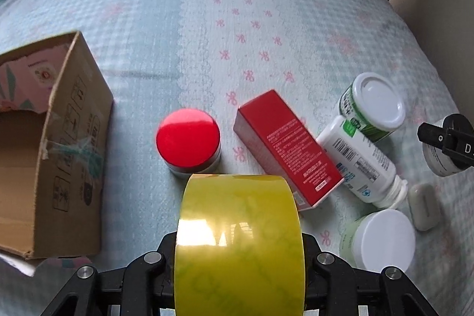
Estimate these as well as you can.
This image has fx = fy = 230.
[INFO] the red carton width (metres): 0.052
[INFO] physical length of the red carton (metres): 0.102
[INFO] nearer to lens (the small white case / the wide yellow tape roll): wide yellow tape roll
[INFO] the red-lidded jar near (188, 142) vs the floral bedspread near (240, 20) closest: red-lidded jar
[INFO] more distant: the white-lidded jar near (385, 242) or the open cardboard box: white-lidded jar
